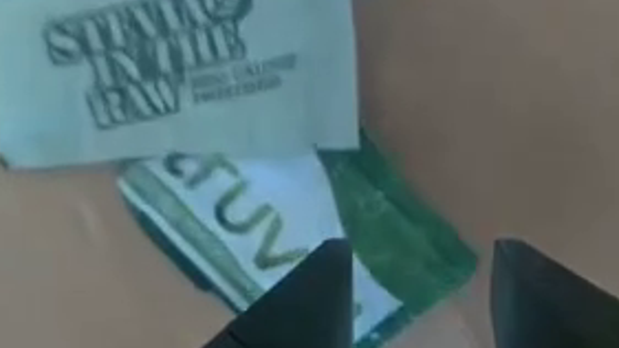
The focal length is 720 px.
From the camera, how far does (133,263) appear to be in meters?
0.12

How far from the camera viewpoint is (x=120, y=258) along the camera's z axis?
120mm

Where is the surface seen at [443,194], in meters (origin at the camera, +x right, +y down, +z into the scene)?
(0.022, 0.003, 0.113)

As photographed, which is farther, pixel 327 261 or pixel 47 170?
pixel 47 170

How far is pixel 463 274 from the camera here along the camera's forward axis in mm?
115

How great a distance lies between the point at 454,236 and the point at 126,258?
5.4cm

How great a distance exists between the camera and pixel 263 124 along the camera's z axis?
0.371ft

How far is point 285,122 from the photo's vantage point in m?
0.11

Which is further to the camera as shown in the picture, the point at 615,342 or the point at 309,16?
the point at 309,16

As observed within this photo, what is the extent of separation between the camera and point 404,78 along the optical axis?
0.11m

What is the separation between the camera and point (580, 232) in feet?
0.37

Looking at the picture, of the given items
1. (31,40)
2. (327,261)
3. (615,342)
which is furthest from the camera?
(31,40)

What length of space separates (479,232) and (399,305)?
0.057ft

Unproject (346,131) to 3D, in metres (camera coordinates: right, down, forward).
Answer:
(0.006, -0.007, 0.112)

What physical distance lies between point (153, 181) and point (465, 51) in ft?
0.18

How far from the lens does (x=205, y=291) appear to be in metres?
0.12
